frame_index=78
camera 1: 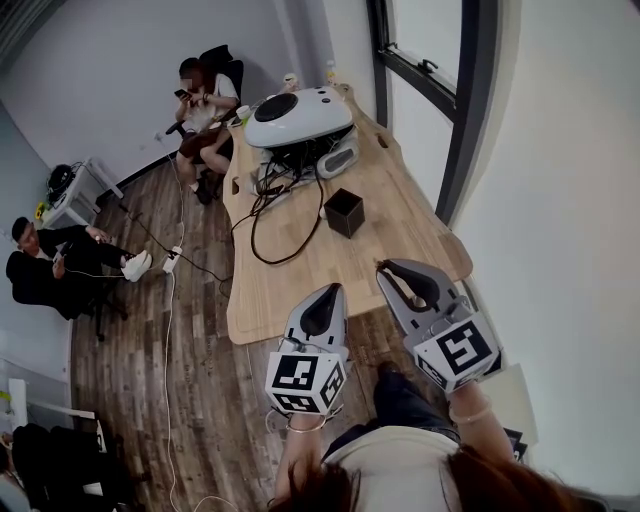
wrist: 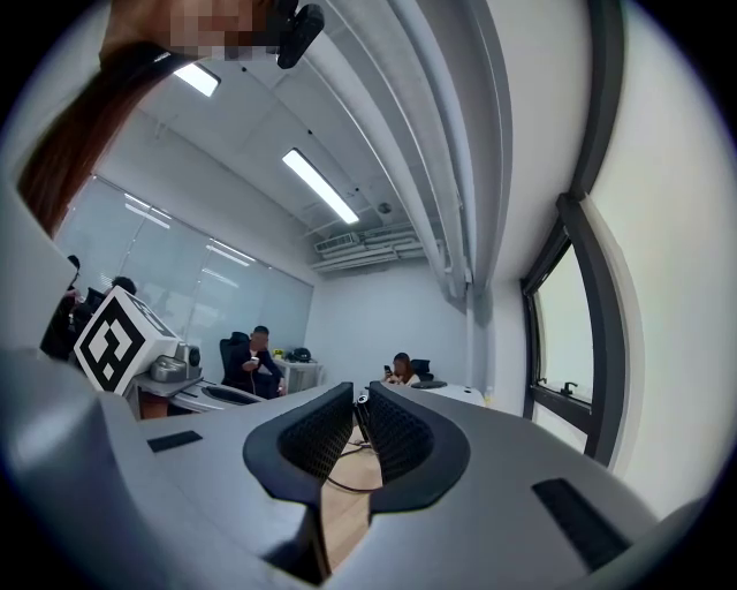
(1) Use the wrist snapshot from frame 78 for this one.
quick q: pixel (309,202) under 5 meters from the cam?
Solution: Yes.
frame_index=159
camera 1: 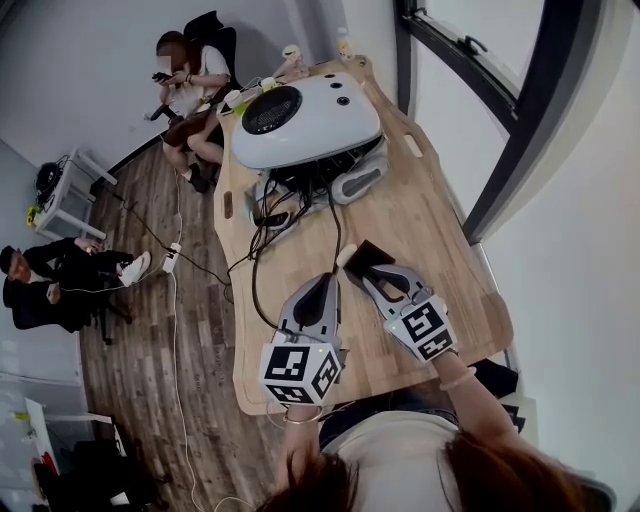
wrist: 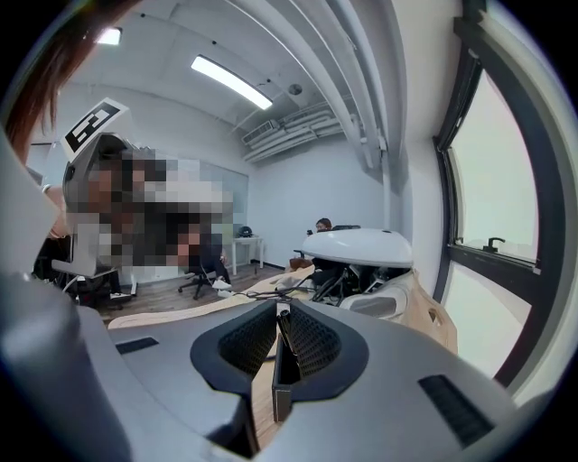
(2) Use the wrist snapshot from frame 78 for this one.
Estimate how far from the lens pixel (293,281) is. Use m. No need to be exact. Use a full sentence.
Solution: From the lens, pixel (293,281) is about 3.3 meters away.
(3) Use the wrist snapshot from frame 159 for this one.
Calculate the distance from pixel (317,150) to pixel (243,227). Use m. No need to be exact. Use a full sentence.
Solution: The distance from pixel (317,150) to pixel (243,227) is 2.3 meters.
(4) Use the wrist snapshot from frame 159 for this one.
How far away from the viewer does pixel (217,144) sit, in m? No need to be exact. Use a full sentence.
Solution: The z-distance from the camera to pixel (217,144) is 2.5 meters.
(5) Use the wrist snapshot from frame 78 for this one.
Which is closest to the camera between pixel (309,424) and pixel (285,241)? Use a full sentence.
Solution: Of pixel (309,424) and pixel (285,241), the camera is closer to pixel (309,424).
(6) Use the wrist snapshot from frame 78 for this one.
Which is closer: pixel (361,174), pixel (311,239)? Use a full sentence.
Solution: Of pixel (361,174) and pixel (311,239), the shallower in depth is pixel (361,174).
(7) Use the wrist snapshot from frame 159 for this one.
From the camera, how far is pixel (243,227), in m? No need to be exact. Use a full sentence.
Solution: From where the picture was taken, pixel (243,227) is about 3.0 meters away.
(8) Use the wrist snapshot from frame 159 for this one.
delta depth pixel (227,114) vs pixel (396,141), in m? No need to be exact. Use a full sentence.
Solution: Taking pixel (396,141) as the reference, pixel (227,114) is farther away by 1.1 meters.
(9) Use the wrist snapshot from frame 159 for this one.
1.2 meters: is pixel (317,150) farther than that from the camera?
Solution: Yes.
